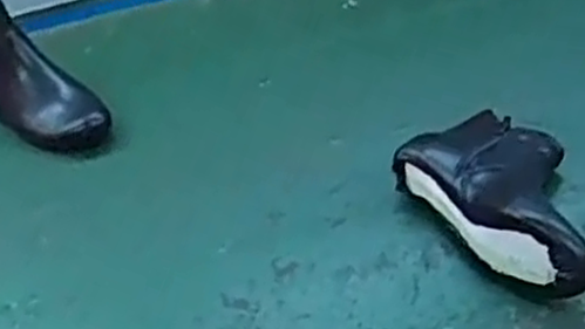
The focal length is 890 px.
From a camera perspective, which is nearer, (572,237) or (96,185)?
(572,237)

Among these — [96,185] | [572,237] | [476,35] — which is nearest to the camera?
[572,237]

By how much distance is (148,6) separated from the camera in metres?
1.28

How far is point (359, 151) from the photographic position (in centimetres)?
94.7

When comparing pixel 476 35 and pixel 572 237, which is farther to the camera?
pixel 476 35

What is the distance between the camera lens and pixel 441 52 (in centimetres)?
136.1

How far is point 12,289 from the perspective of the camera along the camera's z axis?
89.7 centimetres

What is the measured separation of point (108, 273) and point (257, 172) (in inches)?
7.60

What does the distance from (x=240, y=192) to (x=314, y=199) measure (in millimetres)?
79

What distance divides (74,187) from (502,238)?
484mm

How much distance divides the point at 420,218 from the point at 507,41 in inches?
21.94

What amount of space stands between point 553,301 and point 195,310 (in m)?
0.32

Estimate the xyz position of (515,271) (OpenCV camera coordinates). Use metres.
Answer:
(0.194, 0.093, 0.758)

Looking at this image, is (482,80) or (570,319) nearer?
(570,319)

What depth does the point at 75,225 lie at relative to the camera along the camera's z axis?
941mm

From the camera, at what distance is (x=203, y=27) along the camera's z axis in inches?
51.61

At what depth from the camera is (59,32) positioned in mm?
1284

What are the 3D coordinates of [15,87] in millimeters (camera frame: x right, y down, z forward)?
(-314, -88, 1047)

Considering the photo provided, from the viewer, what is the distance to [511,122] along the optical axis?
2.882 ft

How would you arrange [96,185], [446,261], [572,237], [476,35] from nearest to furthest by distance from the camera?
1. [572,237]
2. [446,261]
3. [96,185]
4. [476,35]

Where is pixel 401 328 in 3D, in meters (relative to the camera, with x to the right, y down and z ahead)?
(0.095, 0.143, 0.766)

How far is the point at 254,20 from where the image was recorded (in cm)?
131.2

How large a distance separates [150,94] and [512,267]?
2.452 ft
